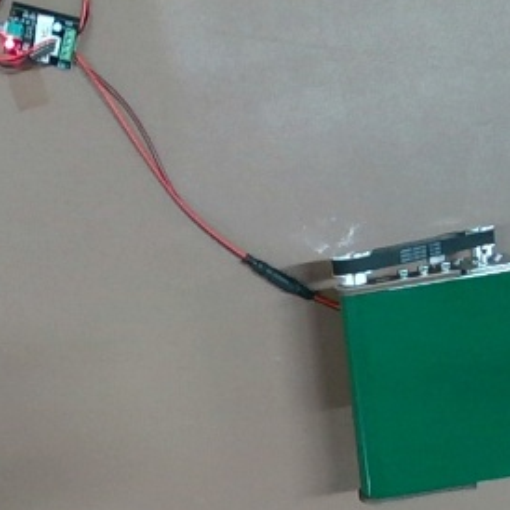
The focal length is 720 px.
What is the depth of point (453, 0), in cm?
50.8
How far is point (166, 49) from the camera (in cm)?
51.3
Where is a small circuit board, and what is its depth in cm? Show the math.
Location: (34, 26)
Edge pixels: (4, 26), (76, 45)
Span in pixels = sqrt((76 - 4)^2 + (45 - 26)^2) = 74 px
Real span ≈ 5.2 cm
Distance = focal length * real span / span in pixels = 720 * 5.2 / 74 = 50.6 cm
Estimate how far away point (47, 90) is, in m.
0.518
